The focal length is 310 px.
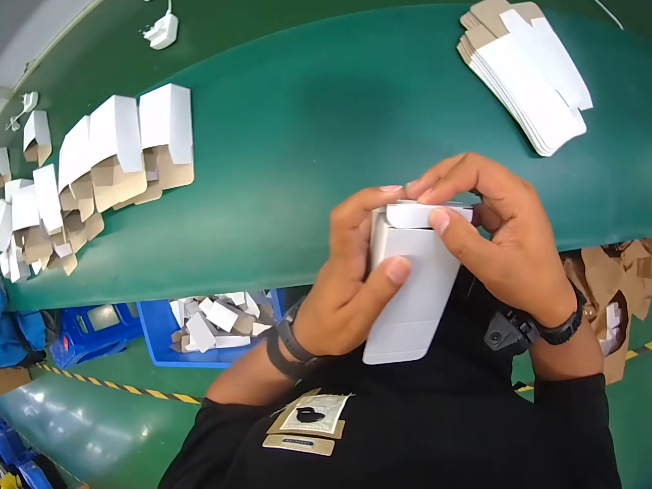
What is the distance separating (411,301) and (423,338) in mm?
56

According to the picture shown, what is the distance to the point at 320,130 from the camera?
0.360 meters

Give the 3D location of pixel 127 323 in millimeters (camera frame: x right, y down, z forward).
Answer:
(-948, 366, 1230)

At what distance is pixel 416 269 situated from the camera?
0.701 feet

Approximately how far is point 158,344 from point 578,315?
46.09 inches

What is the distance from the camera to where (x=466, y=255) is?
0.175 metres

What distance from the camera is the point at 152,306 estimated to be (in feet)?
3.224

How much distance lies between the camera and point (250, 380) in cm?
32.9

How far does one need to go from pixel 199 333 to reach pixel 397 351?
83.7 centimetres

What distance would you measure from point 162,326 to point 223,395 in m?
0.842

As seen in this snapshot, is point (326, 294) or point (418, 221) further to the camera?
point (326, 294)

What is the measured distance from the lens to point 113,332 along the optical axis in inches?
46.15

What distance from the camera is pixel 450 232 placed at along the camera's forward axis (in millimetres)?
181

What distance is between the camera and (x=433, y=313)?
0.245 m

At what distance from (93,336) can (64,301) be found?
0.812m

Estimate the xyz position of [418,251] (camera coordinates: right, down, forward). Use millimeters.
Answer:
(63, 4, 207)

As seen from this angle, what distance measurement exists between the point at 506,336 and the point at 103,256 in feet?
1.982

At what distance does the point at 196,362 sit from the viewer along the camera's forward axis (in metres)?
0.977

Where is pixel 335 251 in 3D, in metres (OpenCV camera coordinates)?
(0.007, 0.005, 0.219)
